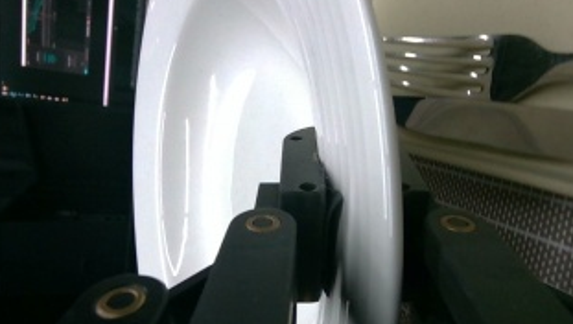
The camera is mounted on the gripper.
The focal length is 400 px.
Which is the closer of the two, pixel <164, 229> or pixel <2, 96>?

Pixel <164, 229>

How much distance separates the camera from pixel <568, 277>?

109 mm

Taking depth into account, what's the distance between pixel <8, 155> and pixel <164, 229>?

2020 mm

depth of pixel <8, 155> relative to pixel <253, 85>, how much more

1679 mm

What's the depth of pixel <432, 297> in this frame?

74 mm

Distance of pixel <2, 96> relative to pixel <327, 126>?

1737 mm

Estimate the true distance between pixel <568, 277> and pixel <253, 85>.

147 mm

